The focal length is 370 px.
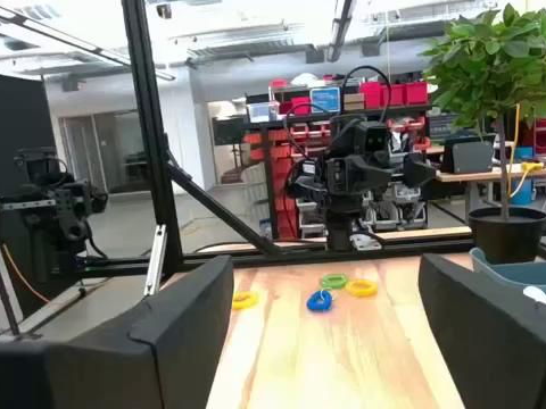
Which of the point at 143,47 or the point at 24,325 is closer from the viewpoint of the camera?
the point at 143,47

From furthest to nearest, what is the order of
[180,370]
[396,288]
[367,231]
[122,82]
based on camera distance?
[122,82], [367,231], [396,288], [180,370]

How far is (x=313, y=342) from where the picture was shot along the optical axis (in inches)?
18.62

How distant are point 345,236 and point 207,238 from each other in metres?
3.325

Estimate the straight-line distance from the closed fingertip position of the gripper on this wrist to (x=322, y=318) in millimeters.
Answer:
450

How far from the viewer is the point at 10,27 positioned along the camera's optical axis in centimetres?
425.1

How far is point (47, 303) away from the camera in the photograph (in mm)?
2838

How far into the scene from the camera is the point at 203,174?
5.328m

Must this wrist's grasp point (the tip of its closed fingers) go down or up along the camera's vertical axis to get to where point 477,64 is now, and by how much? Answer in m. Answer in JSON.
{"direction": "up", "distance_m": 0.225}

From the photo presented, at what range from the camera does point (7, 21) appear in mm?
4021

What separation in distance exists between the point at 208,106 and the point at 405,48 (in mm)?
2874

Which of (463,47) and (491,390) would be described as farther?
(463,47)

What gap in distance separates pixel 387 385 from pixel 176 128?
5.285 m

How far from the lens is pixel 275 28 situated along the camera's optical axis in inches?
193.47

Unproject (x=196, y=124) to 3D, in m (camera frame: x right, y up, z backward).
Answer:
(-1.090, 1.142, -5.306)

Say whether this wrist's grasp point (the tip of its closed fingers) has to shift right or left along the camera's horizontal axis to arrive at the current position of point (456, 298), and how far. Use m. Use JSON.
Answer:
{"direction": "right", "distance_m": 0.028}

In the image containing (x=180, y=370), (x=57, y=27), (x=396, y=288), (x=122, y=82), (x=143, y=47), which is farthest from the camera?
(x=122, y=82)

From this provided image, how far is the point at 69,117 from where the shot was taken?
5220 millimetres

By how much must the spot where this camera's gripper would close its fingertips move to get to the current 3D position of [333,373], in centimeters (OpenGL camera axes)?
(5.3, -17.0, -29.7)

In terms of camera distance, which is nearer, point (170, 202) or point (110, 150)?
point (170, 202)

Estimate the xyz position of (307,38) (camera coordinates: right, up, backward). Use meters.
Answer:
(0.475, 2.267, -4.992)

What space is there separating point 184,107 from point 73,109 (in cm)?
153.1

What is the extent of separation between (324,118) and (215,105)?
335.8cm

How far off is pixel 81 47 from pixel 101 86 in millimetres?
541

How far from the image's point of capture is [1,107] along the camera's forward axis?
2.671m

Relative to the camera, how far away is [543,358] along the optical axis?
59 mm

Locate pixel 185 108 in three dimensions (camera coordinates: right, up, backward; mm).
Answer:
(-1231, 1364, -5289)
